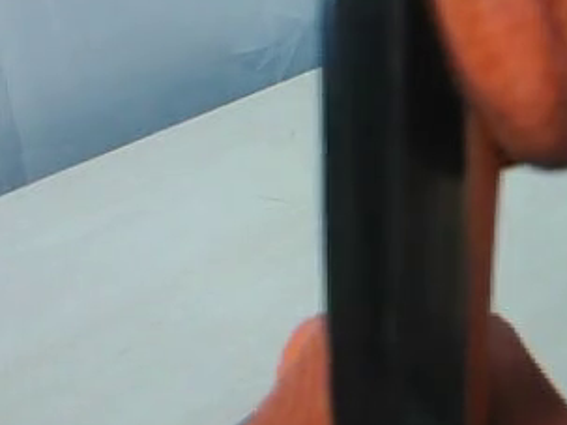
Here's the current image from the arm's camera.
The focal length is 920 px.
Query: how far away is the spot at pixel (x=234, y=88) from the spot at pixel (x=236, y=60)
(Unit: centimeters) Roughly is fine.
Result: 3
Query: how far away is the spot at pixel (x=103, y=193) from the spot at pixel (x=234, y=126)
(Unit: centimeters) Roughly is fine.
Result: 14
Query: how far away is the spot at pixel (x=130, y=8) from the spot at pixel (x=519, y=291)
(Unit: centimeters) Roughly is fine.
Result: 40
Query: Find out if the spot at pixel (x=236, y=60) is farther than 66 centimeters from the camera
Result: yes
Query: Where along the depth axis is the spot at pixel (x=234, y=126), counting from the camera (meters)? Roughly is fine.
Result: 0.80
